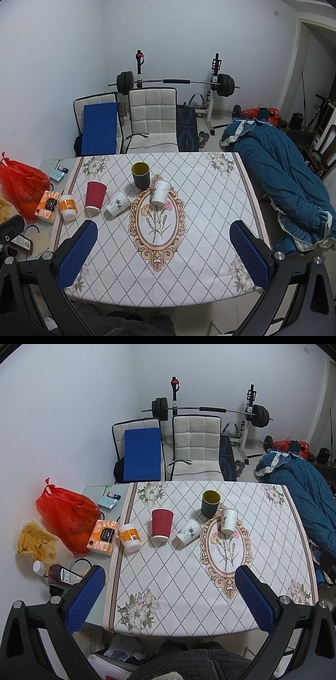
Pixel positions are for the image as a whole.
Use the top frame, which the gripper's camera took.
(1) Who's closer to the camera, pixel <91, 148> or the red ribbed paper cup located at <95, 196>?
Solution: The red ribbed paper cup located at <95, 196>.
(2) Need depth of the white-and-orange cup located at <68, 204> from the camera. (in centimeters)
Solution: 57.2 cm.
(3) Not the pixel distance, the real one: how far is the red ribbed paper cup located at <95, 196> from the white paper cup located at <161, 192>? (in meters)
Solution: 0.276 m.
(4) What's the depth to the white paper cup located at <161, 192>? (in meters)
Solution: 0.629 m.
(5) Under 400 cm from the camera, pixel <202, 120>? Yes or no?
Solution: Yes.
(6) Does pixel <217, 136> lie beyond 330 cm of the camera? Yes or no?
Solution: No.
